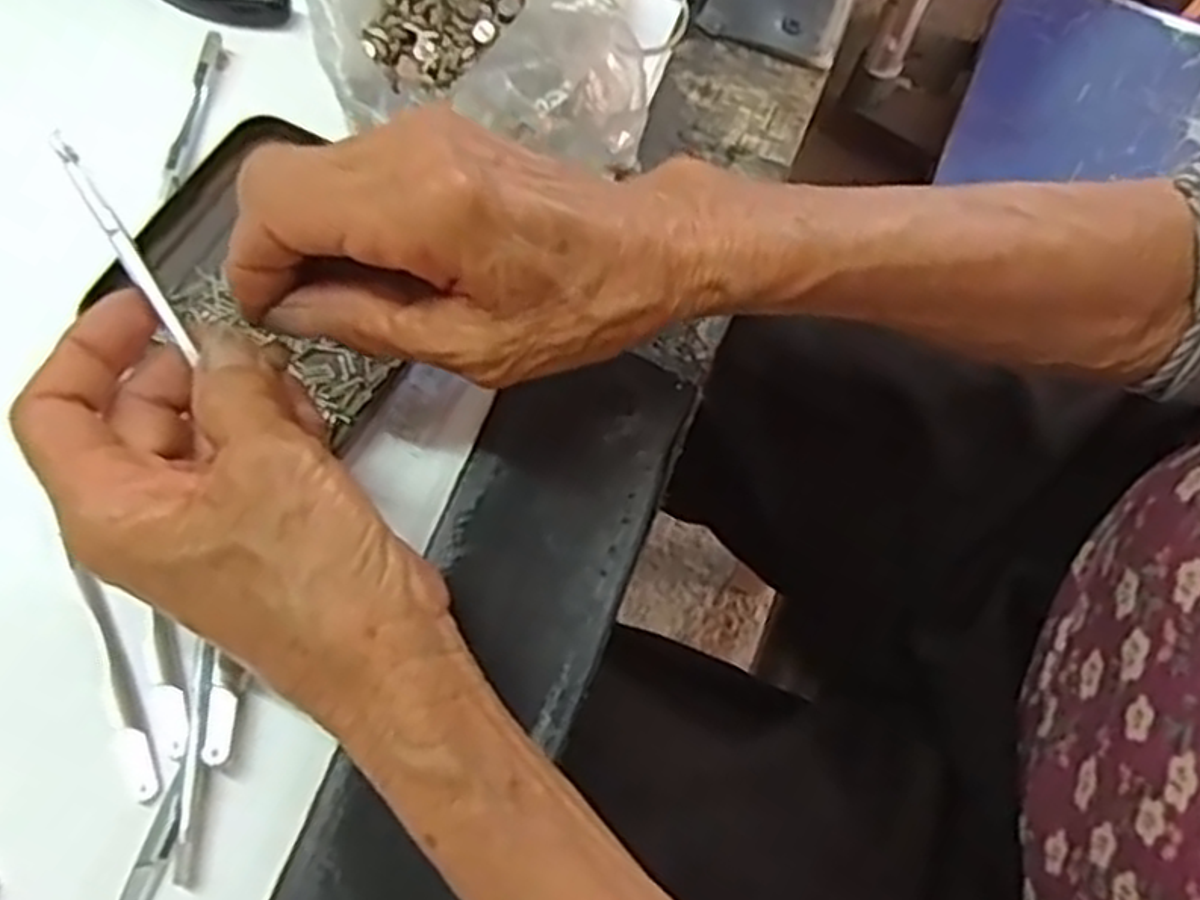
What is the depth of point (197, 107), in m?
0.35
